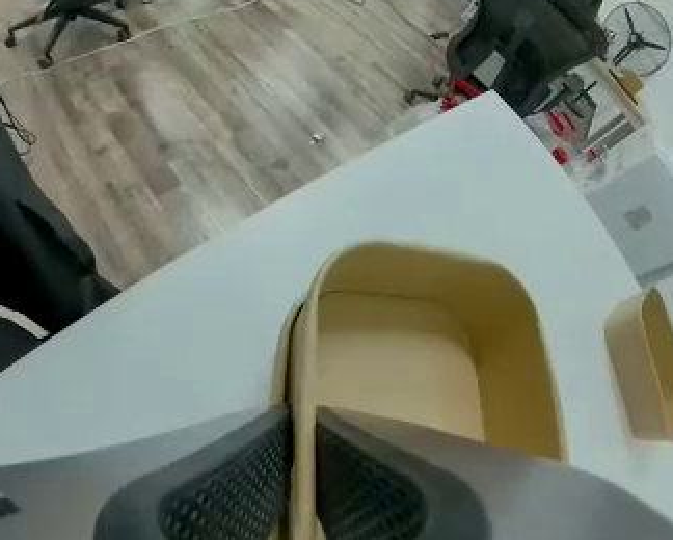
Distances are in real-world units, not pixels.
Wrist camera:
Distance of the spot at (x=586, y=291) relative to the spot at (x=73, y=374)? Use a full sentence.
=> A string stretched from the spot at (x=73, y=374) to the spot at (x=586, y=291) would measure 0.461m.
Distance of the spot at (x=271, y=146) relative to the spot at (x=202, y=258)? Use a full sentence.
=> A string stretched from the spot at (x=202, y=258) to the spot at (x=271, y=146) would measure 1.159m.
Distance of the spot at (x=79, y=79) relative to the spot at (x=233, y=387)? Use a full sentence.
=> A string stretched from the spot at (x=233, y=387) to the spot at (x=79, y=79) would measure 1.569m.
